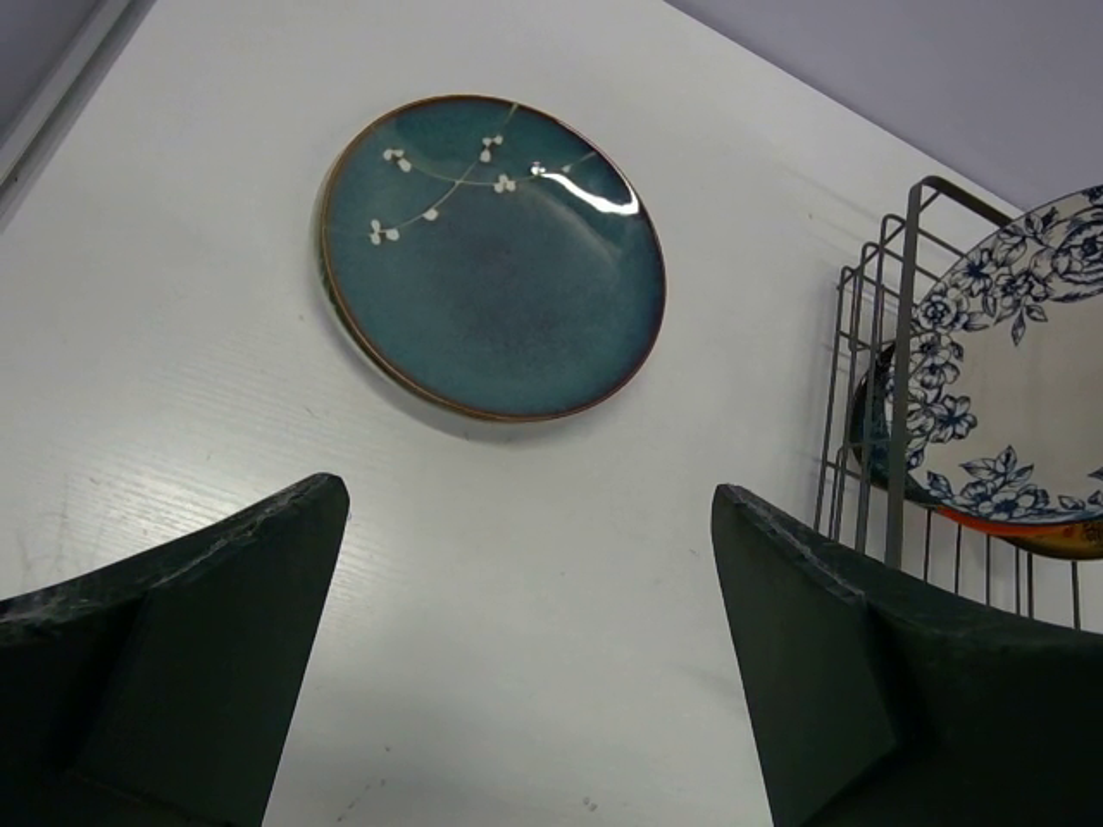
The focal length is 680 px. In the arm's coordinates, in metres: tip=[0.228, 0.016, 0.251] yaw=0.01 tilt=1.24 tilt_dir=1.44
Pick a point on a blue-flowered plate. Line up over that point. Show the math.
Blue-flowered plate: at (1005, 378)
Where the gripper would land: (374, 585)
Offset right in the image ≈ 0.335 m
Offset up in the image ≈ 0.122 m
Image right, in the arm's axes = (cos(yaw), sin(yaw)) = (cos(0.01), sin(0.01)) = (1.000, 0.010)
Image up, in the arm's axes = (-sin(yaw), cos(yaw)) = (-0.010, 1.000)
Move = offset right · image right + offset up · image up = 0.335 · (1.000, 0.010) + 0.122 · (-0.010, 1.000) = (0.334, 0.125) m
Target = tip + move = (0.228, 0.016) + (0.334, 0.125) = (0.562, 0.141) m
Length of the move = √(0.334² + 0.125²) = 0.357 m
Lined up before the move (within 0.02 m)? 0.357 ≥ 0.02, so no
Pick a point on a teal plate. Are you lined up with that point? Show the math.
Teal plate: at (492, 259)
Where the gripper would land: (374, 585)
Offset right in the image ≈ 0.050 m
Offset up in the image ≈ 0.198 m
Image right, in the arm's axes = (cos(yaw), sin(yaw)) = (cos(0.01), sin(0.01)) = (1.000, 0.010)
Image up, in the arm's axes = (-sin(yaw), cos(yaw)) = (-0.010, 1.000)
Move = offset right · image right + offset up · image up = 0.050 · (1.000, 0.010) + 0.198 · (-0.010, 1.000) = (0.048, 0.199) m
Target = tip + move = (0.228, 0.016) + (0.048, 0.199) = (0.276, 0.215) m
Length of the move = √(0.048² + 0.199²) = 0.205 m
Lined up (within 0.02 m)? 0.205 ≥ 0.02, so no
